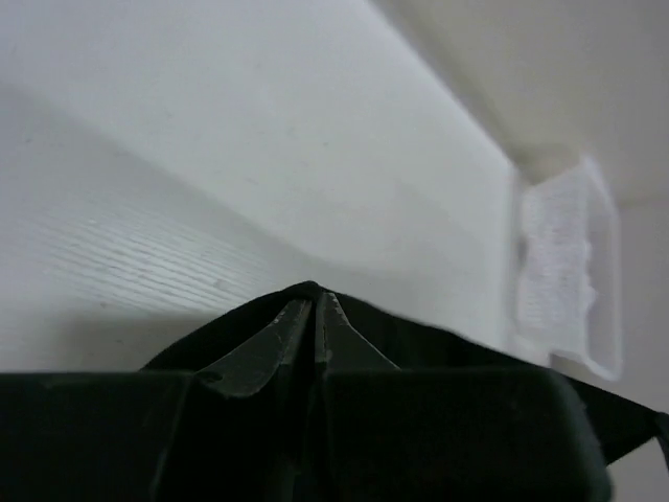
**Question:** Does the spot at pixel 283,65 lie farther from the camera than the spot at pixel 198,287? Yes or no?
**Answer:** Yes

**Question:** what depth is the spot at pixel 138,98 at
**Answer:** Roughly 271 mm

**Question:** What is the distance between the camera and the spot at pixel 64,16?
**Answer:** Roughly 244 mm

**Question:** Which one's further back, the spot at pixel 524,252 or the spot at pixel 302,35?
**Answer:** The spot at pixel 524,252

**Question:** What distance separates the spot at pixel 540,111 from the camera?
**Answer:** Roughly 611 mm

